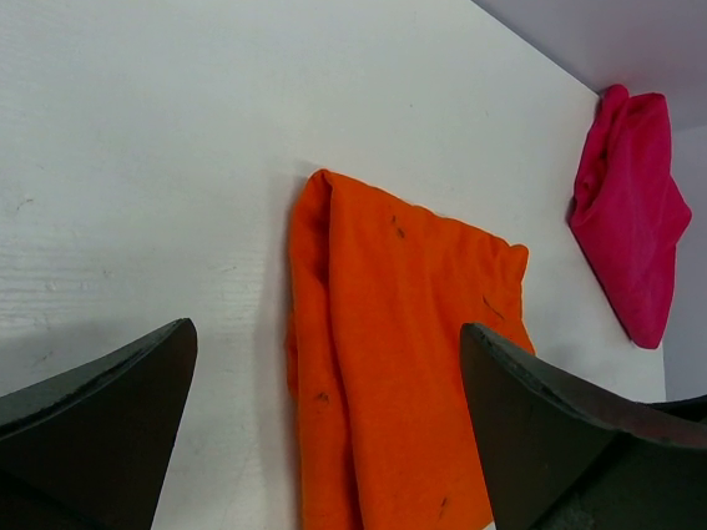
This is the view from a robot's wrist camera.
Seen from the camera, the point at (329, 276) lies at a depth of 24.3 cm.
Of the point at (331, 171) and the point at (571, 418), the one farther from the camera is the point at (331, 171).
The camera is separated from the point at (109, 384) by 9.4 cm.
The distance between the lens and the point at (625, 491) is 6.2 cm.
